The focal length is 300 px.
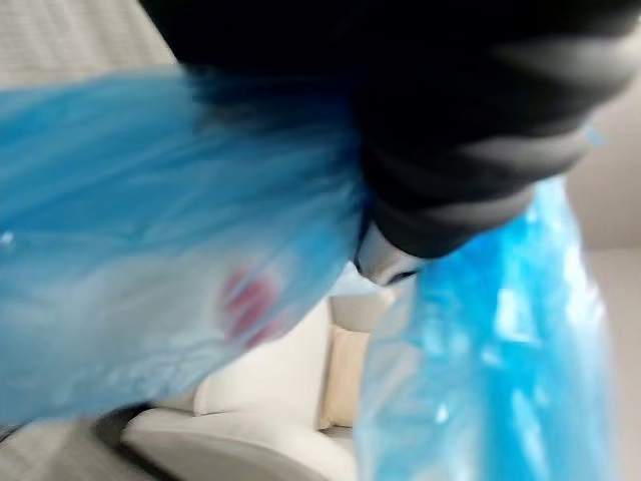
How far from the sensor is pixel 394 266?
9.7 cm

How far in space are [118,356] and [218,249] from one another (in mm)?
56

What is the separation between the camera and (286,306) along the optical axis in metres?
0.111

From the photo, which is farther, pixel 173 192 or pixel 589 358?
pixel 589 358

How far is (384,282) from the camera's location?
0.109 meters

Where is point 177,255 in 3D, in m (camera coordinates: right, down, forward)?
(-0.044, 0.001, 0.088)

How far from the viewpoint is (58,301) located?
0.087 metres

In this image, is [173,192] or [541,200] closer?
[173,192]

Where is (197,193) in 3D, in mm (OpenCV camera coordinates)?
(-35, -15, 81)

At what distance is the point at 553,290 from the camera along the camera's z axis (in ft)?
0.387

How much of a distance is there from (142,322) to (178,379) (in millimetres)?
36

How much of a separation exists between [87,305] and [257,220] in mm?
57

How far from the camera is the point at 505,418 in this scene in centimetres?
12.3

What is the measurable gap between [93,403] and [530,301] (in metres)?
0.169

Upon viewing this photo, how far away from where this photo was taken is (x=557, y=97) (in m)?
0.043

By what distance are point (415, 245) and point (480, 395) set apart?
0.088 meters

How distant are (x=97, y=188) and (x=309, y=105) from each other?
0.059 metres

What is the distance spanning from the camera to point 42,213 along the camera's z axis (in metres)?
0.080

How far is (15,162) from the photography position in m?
0.078

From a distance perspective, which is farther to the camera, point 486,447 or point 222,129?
point 486,447

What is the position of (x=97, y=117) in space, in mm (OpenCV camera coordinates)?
(-57, -32, 75)
